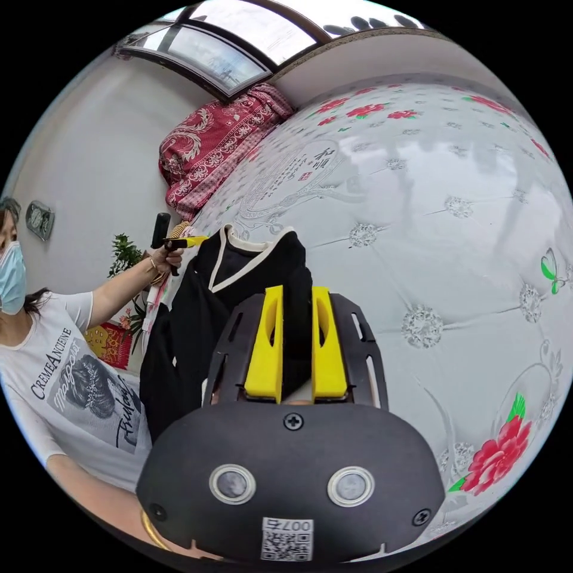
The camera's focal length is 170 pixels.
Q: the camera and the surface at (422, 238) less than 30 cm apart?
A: yes
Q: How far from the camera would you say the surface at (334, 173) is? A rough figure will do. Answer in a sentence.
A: From the viewpoint of this photo, the surface at (334, 173) is 24 cm away.
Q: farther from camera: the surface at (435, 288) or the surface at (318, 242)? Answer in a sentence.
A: Checking the surface at (435, 288) against the surface at (318, 242), the farther from the camera turns out to be the surface at (318, 242).
